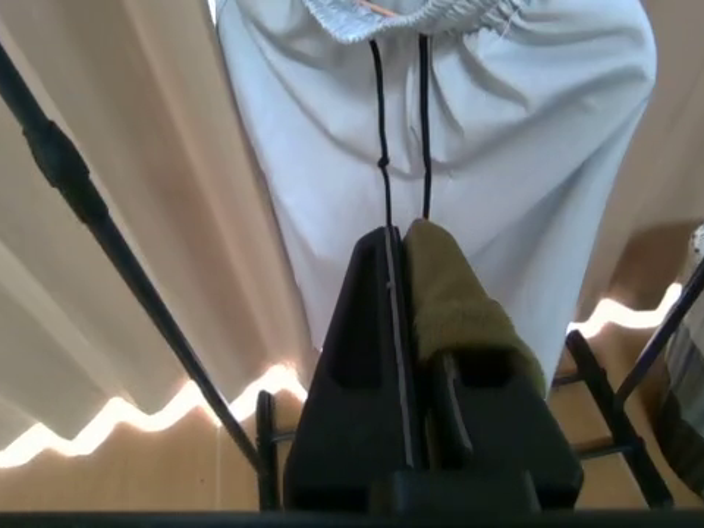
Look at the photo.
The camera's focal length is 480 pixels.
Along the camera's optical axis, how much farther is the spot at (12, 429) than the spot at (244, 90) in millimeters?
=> 490 millimetres
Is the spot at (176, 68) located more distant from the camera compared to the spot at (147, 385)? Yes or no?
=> no
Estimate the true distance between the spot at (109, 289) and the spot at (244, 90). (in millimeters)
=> 417 millimetres
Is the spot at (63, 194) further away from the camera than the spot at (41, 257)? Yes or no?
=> no
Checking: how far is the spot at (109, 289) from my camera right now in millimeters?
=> 751 millimetres
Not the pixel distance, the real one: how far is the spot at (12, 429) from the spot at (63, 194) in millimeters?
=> 849 millimetres
